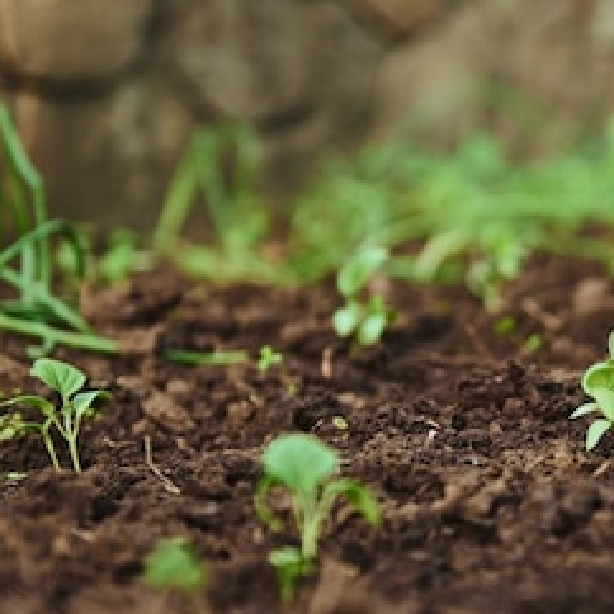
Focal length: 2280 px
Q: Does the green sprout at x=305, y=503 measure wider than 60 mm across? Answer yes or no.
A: No.
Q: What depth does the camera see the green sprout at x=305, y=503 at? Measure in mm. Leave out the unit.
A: 795
